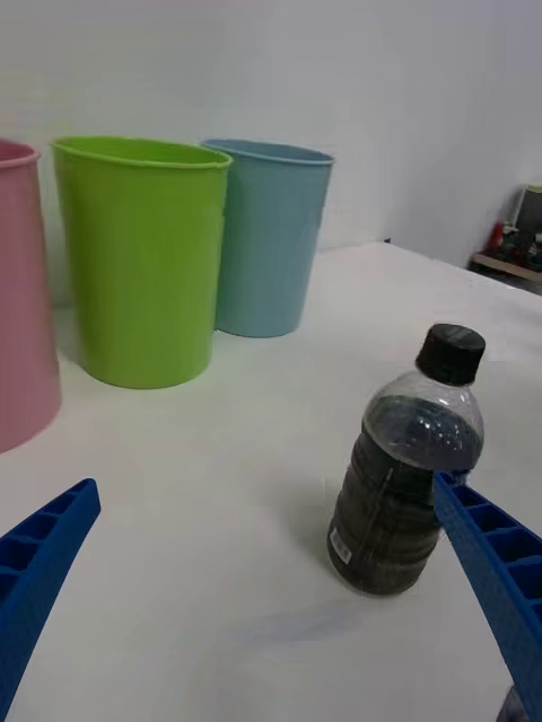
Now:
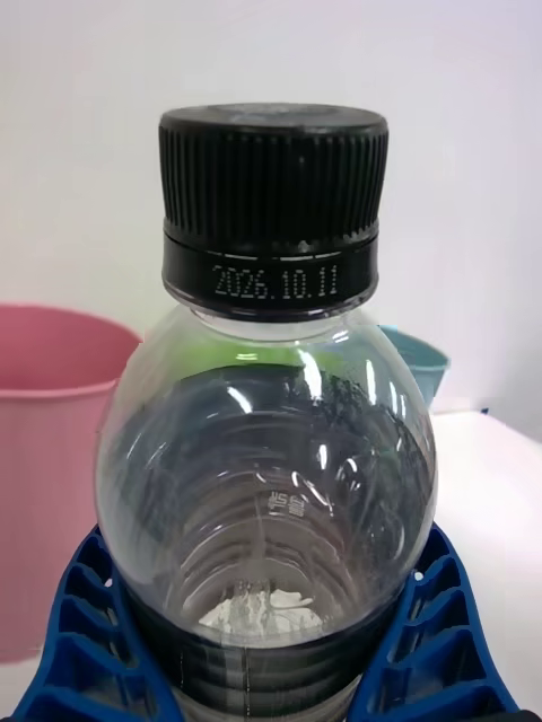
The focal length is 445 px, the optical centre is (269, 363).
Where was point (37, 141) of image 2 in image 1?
out of view
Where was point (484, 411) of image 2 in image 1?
[387, 240]
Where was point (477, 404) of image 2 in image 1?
[380, 235]
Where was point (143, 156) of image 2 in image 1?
out of view
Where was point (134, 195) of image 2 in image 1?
out of view
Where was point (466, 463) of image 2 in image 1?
[372, 278]
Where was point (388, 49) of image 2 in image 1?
out of view
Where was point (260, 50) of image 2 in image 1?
out of view
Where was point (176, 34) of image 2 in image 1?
out of view
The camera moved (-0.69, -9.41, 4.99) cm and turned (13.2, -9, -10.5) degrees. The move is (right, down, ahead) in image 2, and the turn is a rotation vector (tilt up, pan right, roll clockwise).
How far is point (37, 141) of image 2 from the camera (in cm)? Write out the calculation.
In image 1: out of view, so can't triangulate
Estimated depth ~ 41.1 cm
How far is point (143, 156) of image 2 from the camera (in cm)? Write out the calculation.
In image 1: out of view, so can't triangulate
Estimated depth ~ 45.2 cm
